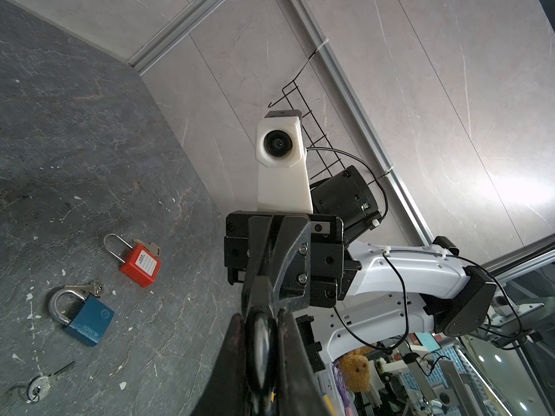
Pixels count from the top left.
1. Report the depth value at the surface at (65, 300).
0.238 meters
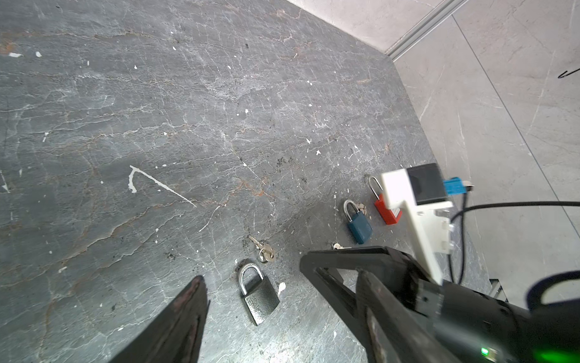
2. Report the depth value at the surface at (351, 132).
0.437 meters
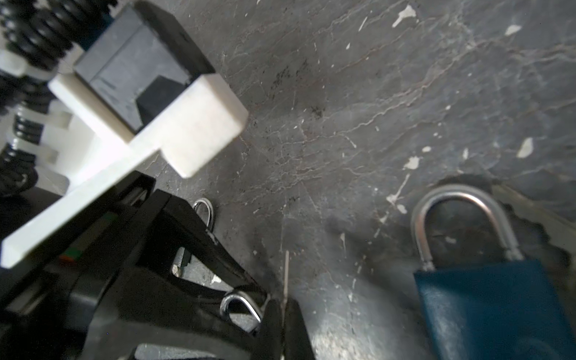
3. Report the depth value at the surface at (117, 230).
0.108 meters
